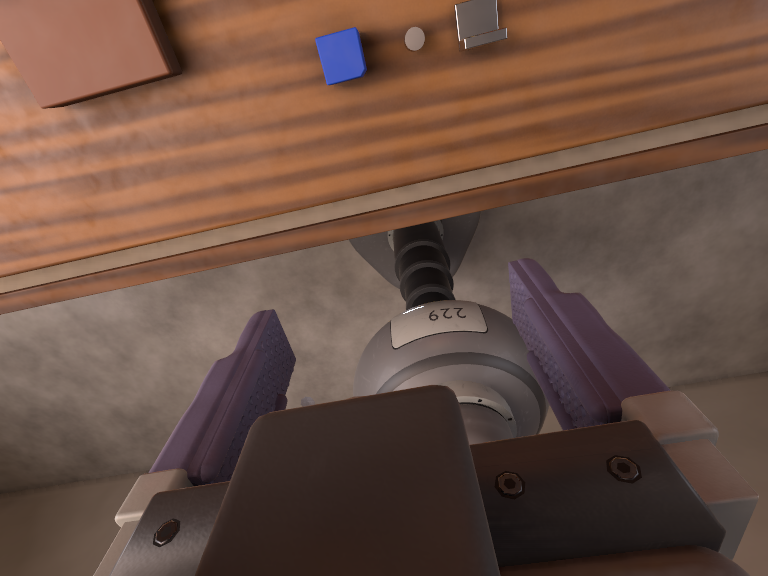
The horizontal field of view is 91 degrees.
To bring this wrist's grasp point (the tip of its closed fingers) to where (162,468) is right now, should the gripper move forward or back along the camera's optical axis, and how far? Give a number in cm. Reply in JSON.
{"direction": "back", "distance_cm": 6.4}

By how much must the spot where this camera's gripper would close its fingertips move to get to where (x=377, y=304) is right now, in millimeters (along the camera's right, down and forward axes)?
(-35, 67, 1626)

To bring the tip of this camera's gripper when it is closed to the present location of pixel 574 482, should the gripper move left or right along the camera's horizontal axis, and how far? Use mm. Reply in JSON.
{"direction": "right", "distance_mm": 26}

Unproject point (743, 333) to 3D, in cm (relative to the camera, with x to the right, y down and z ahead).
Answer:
(178.4, 22.6, 187.6)

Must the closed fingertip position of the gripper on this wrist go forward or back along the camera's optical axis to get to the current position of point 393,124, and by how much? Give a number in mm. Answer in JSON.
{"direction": "forward", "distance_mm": 370}

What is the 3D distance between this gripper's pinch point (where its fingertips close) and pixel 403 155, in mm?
440

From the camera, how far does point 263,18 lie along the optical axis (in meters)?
0.468

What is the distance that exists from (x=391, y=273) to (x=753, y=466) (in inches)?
69.62

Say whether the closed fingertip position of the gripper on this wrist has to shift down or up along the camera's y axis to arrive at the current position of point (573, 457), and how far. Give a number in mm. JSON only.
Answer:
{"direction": "down", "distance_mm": 18}

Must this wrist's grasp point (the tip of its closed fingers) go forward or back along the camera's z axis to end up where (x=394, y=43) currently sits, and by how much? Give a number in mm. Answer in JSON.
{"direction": "forward", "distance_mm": 324}

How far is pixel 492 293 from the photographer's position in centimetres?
175.8

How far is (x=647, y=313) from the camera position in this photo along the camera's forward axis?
1.816 m

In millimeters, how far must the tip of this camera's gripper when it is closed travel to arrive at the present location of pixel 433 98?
448

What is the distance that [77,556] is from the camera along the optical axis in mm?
1963

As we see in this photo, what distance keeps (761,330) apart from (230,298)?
2.588 metres

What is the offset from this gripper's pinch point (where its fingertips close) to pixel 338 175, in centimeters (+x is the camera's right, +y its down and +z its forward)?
(-7.2, -17.8, 40.3)

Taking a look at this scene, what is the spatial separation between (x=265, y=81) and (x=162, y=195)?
0.235 metres

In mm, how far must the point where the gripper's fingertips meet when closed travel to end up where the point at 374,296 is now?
1606

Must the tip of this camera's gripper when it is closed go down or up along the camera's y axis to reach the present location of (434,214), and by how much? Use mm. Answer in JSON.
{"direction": "up", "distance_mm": 123}

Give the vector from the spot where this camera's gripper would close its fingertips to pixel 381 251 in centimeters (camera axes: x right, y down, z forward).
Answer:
(-1.3, -14.3, 121.2)
